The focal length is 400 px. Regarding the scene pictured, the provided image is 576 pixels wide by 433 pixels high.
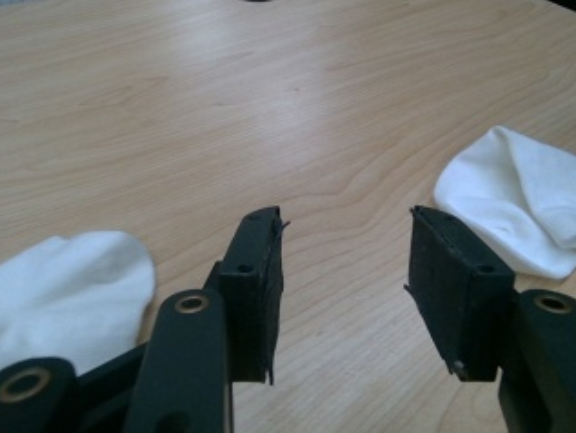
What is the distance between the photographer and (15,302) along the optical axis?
0.512 ft

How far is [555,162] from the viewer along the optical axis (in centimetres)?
20.3

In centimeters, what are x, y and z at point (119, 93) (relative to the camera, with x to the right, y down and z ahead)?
(-11.6, -8.5, 27.7)

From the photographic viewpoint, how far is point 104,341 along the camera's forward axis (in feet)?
0.500

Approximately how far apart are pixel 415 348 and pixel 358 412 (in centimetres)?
3.5

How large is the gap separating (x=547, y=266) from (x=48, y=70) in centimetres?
34.6

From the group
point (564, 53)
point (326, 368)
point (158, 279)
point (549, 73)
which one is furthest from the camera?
point (564, 53)

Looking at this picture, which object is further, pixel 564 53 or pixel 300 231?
pixel 564 53

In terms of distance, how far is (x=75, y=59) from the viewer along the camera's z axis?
305 mm

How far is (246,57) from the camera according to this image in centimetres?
30.9

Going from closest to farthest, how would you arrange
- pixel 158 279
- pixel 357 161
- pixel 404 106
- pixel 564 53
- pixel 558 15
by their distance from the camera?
1. pixel 158 279
2. pixel 357 161
3. pixel 404 106
4. pixel 564 53
5. pixel 558 15

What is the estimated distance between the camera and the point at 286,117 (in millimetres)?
260

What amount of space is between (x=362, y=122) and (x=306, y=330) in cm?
14.7

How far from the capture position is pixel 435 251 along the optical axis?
0.087 meters

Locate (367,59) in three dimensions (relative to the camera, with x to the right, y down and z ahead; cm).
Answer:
(6.3, -12.4, 30.9)

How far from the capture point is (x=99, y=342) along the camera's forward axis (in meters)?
0.152

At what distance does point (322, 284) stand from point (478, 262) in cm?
11.2

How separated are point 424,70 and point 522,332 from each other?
0.912ft

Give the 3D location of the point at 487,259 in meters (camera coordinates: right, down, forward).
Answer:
(0.039, 0.008, 0.074)

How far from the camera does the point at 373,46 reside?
0.322 m

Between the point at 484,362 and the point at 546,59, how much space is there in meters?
0.332

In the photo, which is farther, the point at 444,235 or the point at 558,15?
the point at 558,15

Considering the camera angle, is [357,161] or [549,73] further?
[549,73]
